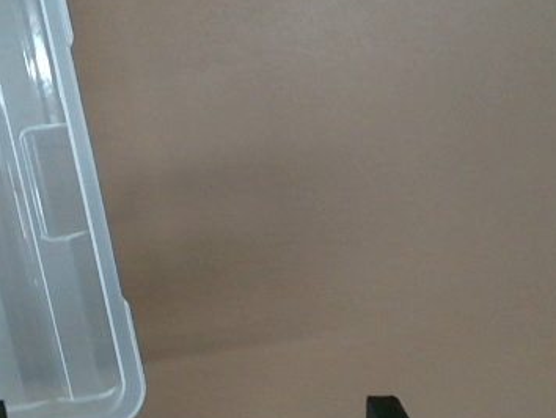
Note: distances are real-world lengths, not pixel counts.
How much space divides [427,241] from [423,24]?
8.53 inches

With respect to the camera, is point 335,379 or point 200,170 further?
point 335,379

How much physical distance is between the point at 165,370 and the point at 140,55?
0.333 meters

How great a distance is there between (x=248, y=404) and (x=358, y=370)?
125 millimetres

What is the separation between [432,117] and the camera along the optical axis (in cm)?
61.3

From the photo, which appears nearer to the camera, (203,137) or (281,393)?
(203,137)

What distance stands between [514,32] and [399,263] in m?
0.253

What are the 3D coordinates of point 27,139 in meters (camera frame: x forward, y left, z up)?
(0.452, 0.193, 0.054)

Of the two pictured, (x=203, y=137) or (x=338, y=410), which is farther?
(x=338, y=410)

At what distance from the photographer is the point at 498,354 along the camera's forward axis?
669mm

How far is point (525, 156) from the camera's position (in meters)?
0.625

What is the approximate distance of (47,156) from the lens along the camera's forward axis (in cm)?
44.9

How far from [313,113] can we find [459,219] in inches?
7.27

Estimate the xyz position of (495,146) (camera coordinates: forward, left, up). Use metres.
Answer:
(0.622, -0.216, 0.062)

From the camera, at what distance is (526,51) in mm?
603

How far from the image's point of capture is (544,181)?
63.2cm

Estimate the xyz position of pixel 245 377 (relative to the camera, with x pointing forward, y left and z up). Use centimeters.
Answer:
(66.2, 3.6, -18.2)

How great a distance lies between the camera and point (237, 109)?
0.603 m

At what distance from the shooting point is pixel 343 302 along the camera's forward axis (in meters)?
0.649

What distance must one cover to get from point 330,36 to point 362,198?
6.46 inches

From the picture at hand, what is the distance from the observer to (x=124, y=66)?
1.933ft
